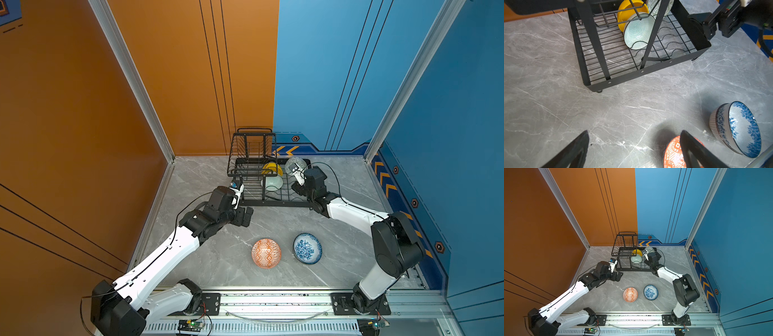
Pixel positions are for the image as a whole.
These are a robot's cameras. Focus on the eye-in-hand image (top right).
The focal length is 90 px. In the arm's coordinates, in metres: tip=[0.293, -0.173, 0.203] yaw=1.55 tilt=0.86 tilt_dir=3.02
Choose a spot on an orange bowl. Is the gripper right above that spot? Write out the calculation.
Orange bowl: pixel (672, 153)
Spot straight below the gripper: (627, 127)
Gap right in the picture: about 0.127 m
Gap up in the picture: about -0.060 m
Picture right, in the arm's axes = (cos(yaw), sin(yaw)) = (cos(1.55), sin(1.55)) = (0.021, 1.000)
Picture up, in the arm's axes = (-sin(yaw), cos(yaw)) = (-1.000, 0.021)
Move = gap right * picture right + gap up * picture up = 0.127 * (0.021, 1.000) + (-0.060) * (-1.000, 0.021) = (0.063, 0.126) m
Goal = tip + move = (0.293, -0.173) + (0.063, 0.126) = (0.356, -0.047) m
Length of the move = sqrt(0.063^2 + 0.126^2) = 0.141 m
Lined up (within 0.02 m)? 0.141 >= 0.02, so no
